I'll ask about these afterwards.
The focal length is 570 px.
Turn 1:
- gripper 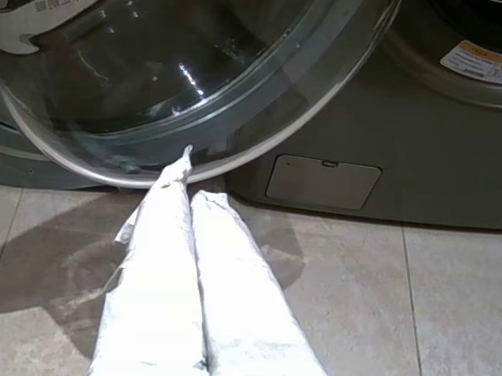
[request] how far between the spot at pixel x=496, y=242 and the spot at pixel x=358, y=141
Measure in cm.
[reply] 36.9 cm
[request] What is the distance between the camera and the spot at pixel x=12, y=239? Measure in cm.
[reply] 93.8 cm
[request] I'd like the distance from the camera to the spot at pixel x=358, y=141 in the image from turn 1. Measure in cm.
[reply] 92.2 cm
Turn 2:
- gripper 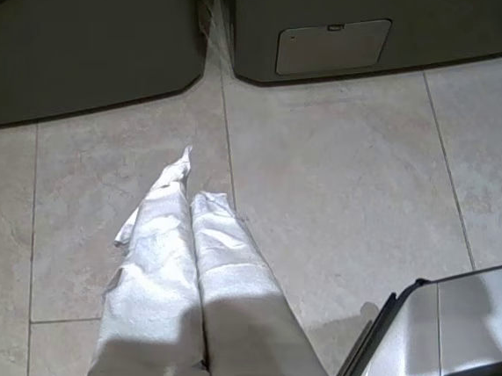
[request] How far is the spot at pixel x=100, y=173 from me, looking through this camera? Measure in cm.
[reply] 99.1 cm
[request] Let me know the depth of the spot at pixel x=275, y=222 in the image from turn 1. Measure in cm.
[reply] 105.7 cm
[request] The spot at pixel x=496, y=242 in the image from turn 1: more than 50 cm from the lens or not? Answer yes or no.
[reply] Yes
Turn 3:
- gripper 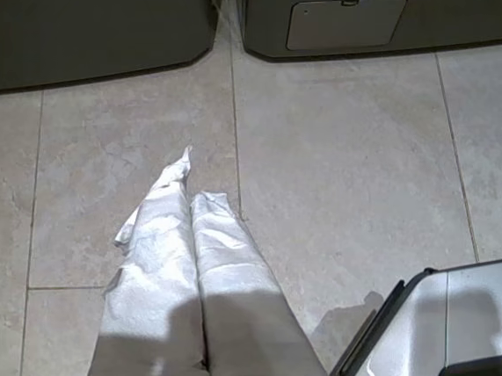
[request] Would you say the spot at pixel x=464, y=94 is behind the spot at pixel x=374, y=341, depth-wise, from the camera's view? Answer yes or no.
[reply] Yes
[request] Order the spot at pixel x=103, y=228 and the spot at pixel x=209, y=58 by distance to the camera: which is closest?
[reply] The spot at pixel x=103, y=228
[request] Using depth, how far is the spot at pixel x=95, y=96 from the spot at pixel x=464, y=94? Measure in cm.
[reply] 62.2 cm
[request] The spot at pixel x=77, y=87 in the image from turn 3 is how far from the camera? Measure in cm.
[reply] 102.9 cm
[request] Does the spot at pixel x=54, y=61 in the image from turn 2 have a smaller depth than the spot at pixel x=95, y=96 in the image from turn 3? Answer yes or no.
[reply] Yes
